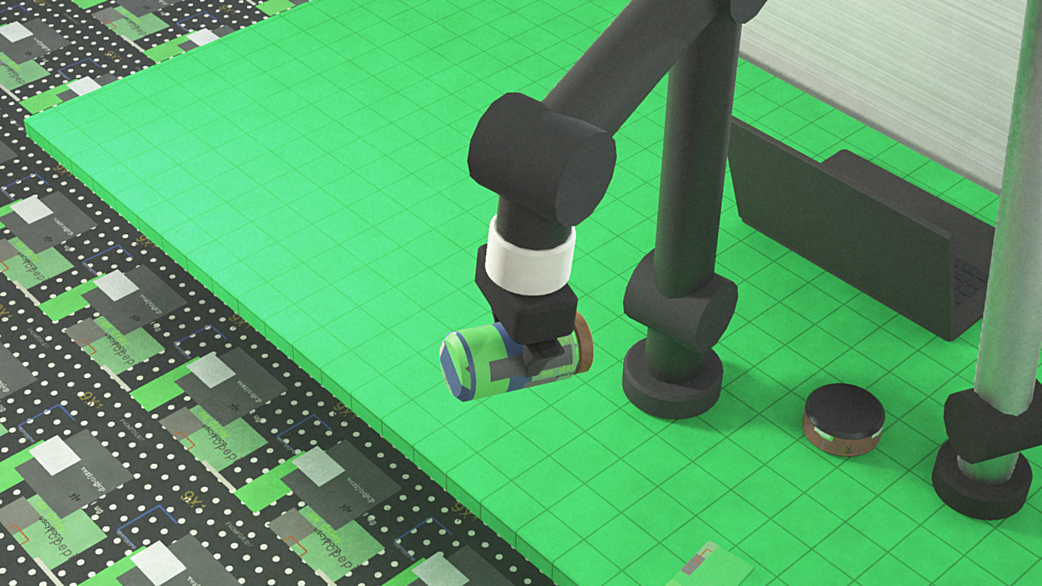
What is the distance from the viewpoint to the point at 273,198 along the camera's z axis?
79.48 inches

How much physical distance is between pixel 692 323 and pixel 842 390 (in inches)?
8.07

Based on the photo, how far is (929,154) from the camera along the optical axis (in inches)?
85.39

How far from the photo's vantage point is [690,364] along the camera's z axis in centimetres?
170.8

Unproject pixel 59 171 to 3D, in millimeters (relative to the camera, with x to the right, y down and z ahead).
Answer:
(-902, -238, 3111)

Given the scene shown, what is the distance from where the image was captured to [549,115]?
1.279 m

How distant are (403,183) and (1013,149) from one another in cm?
85.8

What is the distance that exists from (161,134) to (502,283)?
92.5cm

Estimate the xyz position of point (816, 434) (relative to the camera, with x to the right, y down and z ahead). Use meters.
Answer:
(0.313, 0.150, 1.686)

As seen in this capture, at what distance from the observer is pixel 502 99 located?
1296 millimetres

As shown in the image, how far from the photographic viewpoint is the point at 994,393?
155.0cm

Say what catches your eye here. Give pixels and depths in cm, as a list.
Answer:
- can (843, 419): 168.4 cm

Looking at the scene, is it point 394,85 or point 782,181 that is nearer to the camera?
point 782,181

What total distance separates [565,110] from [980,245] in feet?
2.798

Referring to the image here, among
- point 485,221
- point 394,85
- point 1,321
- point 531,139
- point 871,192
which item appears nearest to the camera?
point 531,139

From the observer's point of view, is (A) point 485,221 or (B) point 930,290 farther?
(A) point 485,221

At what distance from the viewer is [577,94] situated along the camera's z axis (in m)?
1.298

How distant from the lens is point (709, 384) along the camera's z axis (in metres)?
1.722
